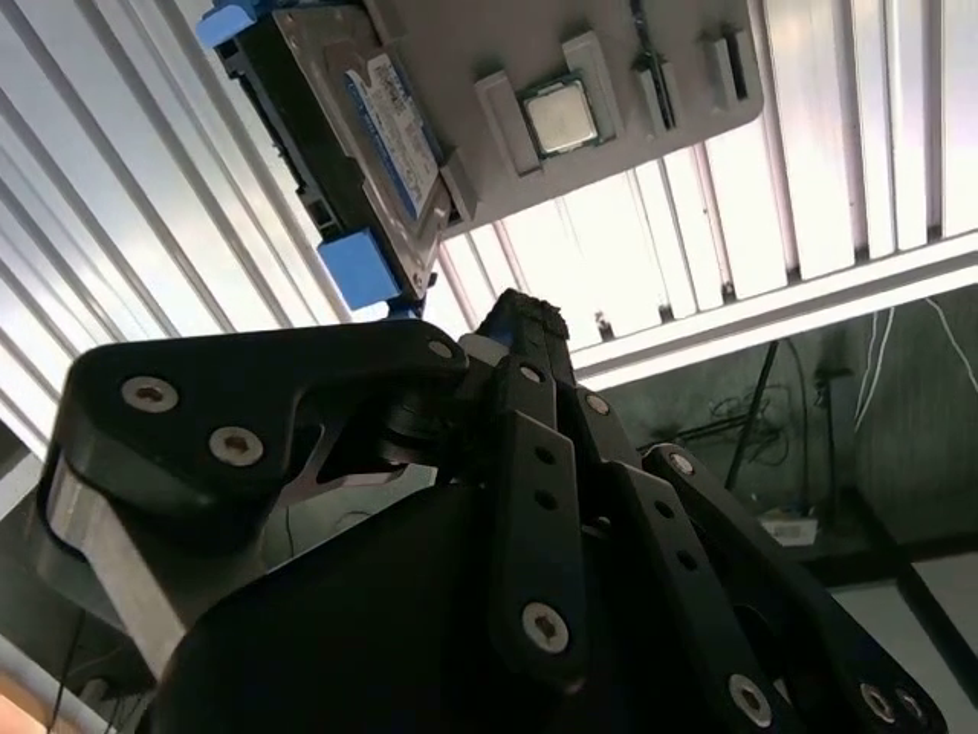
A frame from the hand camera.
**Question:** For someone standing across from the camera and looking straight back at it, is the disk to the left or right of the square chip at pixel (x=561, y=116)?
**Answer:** right

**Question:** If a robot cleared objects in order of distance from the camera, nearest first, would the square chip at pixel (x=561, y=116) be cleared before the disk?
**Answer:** no

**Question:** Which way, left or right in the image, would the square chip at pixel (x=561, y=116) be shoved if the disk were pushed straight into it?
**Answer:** right

